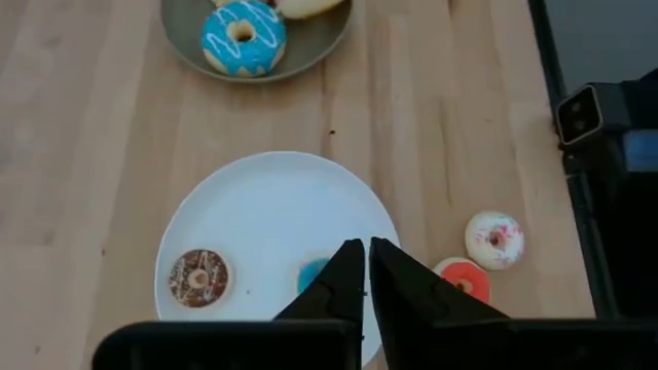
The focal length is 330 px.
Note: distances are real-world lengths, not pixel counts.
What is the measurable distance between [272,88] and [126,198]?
0.177m

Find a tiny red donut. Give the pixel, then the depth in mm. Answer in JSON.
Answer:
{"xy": [465, 278], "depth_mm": 274}

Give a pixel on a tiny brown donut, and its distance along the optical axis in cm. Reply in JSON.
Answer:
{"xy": [198, 278], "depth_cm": 26.8}

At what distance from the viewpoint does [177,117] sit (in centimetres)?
33.5

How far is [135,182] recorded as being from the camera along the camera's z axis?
0.313 meters

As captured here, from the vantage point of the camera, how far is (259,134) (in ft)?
1.085

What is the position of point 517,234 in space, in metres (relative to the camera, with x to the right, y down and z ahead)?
(0.160, 0.040, 0.284)

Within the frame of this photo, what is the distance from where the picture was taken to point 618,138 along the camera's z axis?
0.936 ft

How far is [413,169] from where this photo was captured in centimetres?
32.3

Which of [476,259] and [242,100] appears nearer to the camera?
[476,259]

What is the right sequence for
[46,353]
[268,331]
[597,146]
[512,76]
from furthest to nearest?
[512,76], [597,146], [46,353], [268,331]

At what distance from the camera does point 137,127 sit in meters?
0.331

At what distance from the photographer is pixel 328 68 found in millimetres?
356

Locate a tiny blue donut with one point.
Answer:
(312, 272)

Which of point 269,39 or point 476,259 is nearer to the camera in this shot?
point 476,259

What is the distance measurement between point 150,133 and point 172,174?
0.170 ft

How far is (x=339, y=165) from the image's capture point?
0.296 m

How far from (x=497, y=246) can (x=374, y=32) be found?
0.852 ft

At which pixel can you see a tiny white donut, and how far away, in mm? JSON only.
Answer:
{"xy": [495, 238], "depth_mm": 292}

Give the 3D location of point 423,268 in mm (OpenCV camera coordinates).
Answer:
(22, 19, 80)

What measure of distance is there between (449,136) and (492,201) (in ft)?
0.251
